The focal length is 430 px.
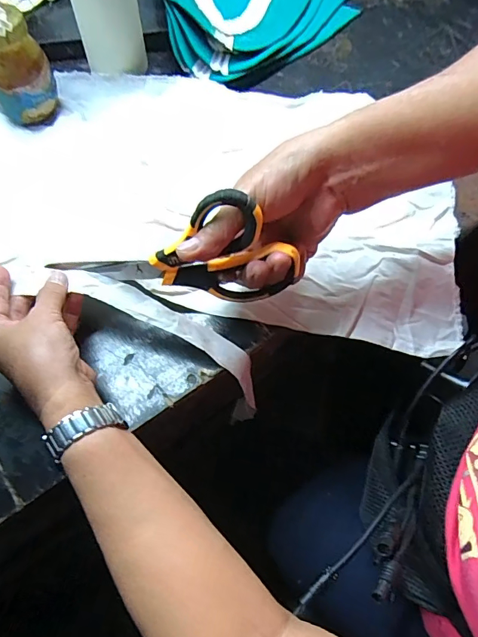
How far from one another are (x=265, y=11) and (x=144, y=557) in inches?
24.03

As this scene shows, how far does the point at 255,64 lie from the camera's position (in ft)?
1.759

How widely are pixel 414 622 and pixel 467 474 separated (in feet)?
0.582

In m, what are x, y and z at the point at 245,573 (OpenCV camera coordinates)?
(0.004, 0.159, 0.242)

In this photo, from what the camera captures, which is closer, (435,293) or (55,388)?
(55,388)

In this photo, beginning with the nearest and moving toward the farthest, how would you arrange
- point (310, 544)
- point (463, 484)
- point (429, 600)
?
point (463, 484) → point (429, 600) → point (310, 544)

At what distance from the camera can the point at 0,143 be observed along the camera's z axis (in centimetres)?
50.1

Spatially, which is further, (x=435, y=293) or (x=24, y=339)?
(x=435, y=293)

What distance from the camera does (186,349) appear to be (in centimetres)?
36.5

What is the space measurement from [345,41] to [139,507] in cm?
59.3

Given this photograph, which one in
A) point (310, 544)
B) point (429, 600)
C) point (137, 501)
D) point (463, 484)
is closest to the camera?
point (137, 501)

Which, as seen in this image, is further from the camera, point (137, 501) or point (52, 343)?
point (52, 343)

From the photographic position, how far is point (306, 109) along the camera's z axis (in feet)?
1.732

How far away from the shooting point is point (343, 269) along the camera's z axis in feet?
1.253

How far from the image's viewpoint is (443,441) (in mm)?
329

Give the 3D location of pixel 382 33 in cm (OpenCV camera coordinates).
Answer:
(17.5, -34.2, 60.3)

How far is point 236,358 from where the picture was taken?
356 mm

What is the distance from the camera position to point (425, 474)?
0.329 m

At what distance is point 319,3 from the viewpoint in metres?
0.604

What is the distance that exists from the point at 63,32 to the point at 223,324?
0.446m

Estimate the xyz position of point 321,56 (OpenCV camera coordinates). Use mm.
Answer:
(96, -303, 573)

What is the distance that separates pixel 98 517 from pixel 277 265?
20.4 cm

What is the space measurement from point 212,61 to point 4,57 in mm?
217
